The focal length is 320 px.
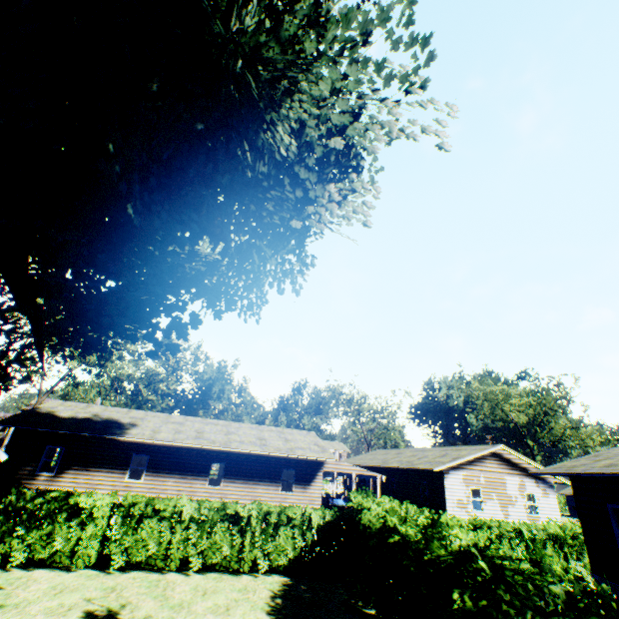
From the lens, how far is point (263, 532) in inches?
485

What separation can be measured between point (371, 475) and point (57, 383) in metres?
33.8

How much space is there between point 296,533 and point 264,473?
10.6m

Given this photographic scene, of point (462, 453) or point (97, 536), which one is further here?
point (462, 453)

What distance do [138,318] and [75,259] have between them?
219 inches

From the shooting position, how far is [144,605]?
28.5 ft

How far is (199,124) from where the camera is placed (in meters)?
4.42

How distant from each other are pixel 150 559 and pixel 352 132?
15.3 meters

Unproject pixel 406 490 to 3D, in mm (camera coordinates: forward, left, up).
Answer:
(27306, -8329, -15555)

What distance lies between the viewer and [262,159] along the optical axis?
930 centimetres

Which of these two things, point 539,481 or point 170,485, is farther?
point 539,481

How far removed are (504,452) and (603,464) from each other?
54.8 ft

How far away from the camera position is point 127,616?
803 centimetres

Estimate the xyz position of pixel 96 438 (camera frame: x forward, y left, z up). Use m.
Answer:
(20.64, 13.86, -8.39)

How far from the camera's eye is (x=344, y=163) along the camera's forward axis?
11.6 m

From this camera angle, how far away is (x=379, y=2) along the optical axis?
270 inches

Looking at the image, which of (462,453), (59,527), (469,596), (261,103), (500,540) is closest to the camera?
(469,596)

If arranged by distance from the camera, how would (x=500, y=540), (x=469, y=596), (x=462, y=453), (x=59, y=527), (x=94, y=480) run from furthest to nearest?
(x=462, y=453) > (x=94, y=480) > (x=500, y=540) > (x=59, y=527) > (x=469, y=596)

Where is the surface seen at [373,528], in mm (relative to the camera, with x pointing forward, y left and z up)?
(8364, -1687, -5769)

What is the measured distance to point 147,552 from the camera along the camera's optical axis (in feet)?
36.3

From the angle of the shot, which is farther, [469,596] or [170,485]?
[170,485]

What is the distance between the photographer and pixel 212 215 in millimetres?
11857

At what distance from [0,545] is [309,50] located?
16.8 meters
